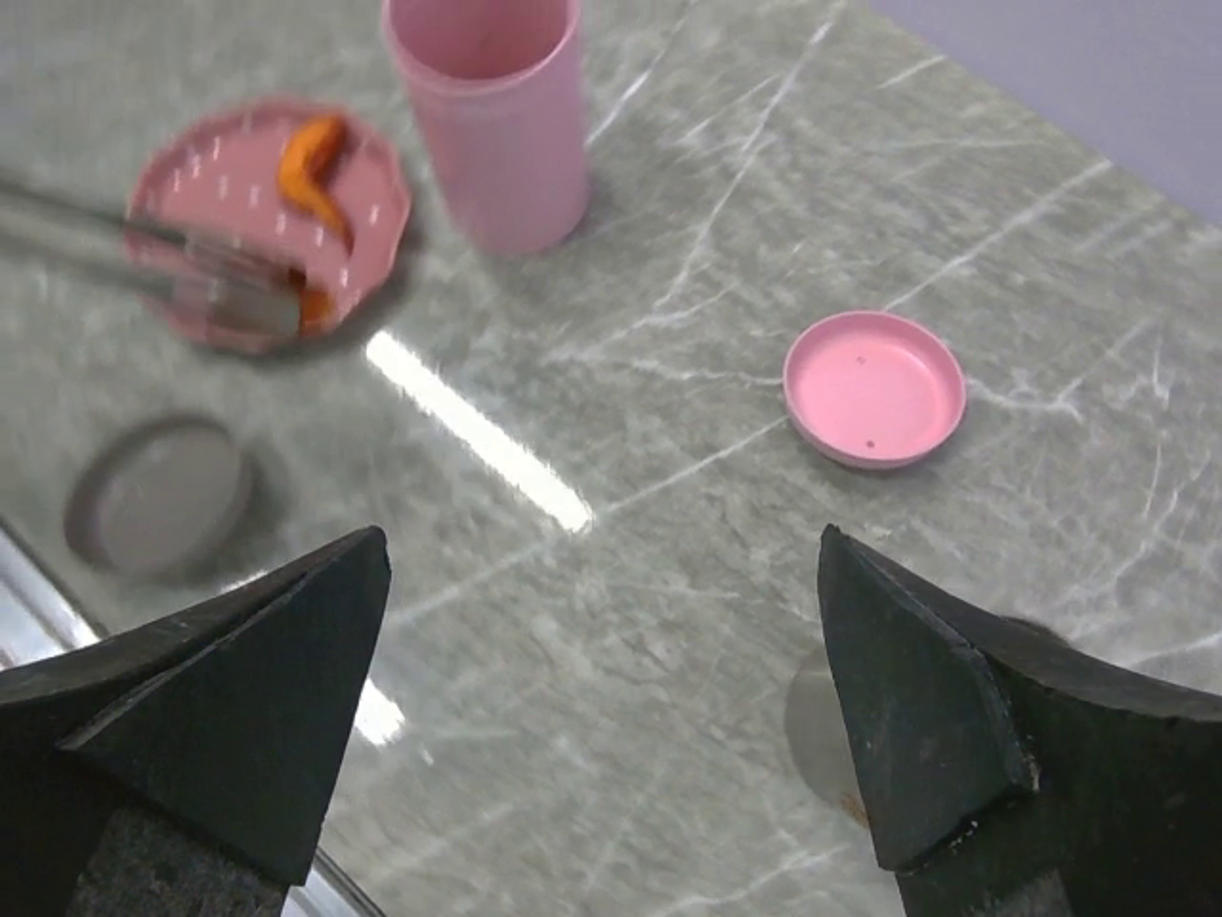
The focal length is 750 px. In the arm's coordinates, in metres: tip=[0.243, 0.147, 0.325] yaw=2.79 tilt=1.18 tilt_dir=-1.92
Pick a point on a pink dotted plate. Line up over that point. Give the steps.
Pink dotted plate: pixel (875, 390)
Spot straight below the gripper: (618, 645)
Error right in the image ≈ 0.168 m
Error up in the image ≈ 0.164 m
Image right, in the arm's axes = (cos(yaw), sin(yaw)) = (cos(2.79), sin(2.79)) = (-0.939, 0.344)
Image up, in the arm's axes = (-sin(yaw), cos(yaw)) = (-0.344, -0.939)
Move = error right * image right + error up * image up = 0.168 * (-0.939, 0.344) + 0.164 * (-0.344, -0.939) = (-0.214, -0.096) m
New position = tip + move = (0.243, 0.147) + (-0.214, -0.096) = (0.029, 0.051) m
Distance to move = sqrt((-0.214)^2 + (-0.096)^2) = 0.235 m
Lined up before moving (within 0.02 m)? 0.235 >= 0.02, so no
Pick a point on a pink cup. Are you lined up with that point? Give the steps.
Pink cup: pixel (489, 67)
Spot straight below the gripper: (618, 645)
Error right in the image ≈ -0.084 m
Error up in the image ≈ 0.345 m
Image right, in the arm's axes = (cos(yaw), sin(yaw)) = (cos(2.79), sin(2.79)) = (-0.939, 0.344)
Image up, in the arm's axes = (-sin(yaw), cos(yaw)) = (-0.344, -0.939)
Move = error right * image right + error up * image up = -0.084 * (-0.939, 0.344) + 0.345 * (-0.344, -0.939) = (-0.040, -0.353) m
New position = tip + move = (0.243, 0.147) + (-0.040, -0.353) = (0.203, -0.206) m
Distance to move = sqrt((-0.040)^2 + (-0.353)^2) = 0.355 m
Lined up (within 0.02 m)? 0.355 >= 0.02, so no
